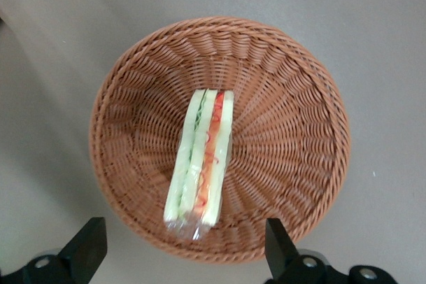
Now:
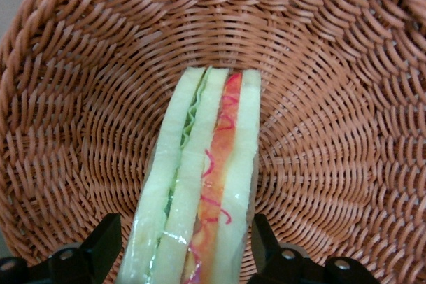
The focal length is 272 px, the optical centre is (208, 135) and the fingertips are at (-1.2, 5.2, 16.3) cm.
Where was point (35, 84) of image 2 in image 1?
[116, 101]
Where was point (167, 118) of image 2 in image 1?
[187, 117]
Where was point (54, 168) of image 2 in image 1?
[121, 147]
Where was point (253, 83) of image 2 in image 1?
[229, 98]
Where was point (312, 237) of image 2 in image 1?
[269, 182]
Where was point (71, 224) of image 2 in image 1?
[130, 179]
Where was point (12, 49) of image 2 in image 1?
[109, 85]
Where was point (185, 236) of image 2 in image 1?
[198, 169]
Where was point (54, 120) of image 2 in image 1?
[122, 120]
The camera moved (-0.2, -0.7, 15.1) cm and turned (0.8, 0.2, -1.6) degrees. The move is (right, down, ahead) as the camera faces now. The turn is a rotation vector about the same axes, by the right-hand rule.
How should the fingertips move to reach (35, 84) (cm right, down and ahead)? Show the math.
Match in image 1: (116, 101)
Lens distortion: small
With the camera's turn undone = (116, 101) rotated by (-0.8, -0.2, 1.6) degrees = (116, 102)
Parallax in x = 116 - 35 = 81 px
Pixels from centre = 116 - 208 = -92 px
Depth = (focal length × move right - pixels from centre × move ahead) / parallax = (272 × (-0.2) - (-92) × 15.1) / 81 = (-54.4 - (-1389.2)) / 81 = 1334.8 / 81 = 16.5 cm
Right of the camera = (x - centre x) × depth / focal length = (35 - 208) × 16.5 / 272 = -10.5 cm
Down from the camera = (y - centre y) × depth / focal length = (84 - 135) × 16.5 / 272 = -3.1 cm
Offset = (right, down, depth) - fingertips = (-10.5, -3.1, 16.5) - (-1.2, 5.2, 16.3) = (-9.3, -8.3, 0.2) cm
Between the fingers? no
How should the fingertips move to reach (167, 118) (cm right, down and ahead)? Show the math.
Match in image 1: (187, 117)
Lens distortion: small, but the point shifts too little to triangulate reliably
Estimated depth ≈ 14.7 cm
Right of the camera = (x - centre x) × depth / focal length = (167 - 208) × 14.7 / 272 = -2.2 cm
Down from the camera = (y - centre y) × depth / focal length = (118 - 135) × 14.7 / 272 = -0.9 cm
Offset = (right, down, depth) - fingertips = (-2.2, -0.9, 14.7) - (-1.2, 5.2, 16.3) = (-1.0, -6.1, -1.6) cm
Between the fingers? no
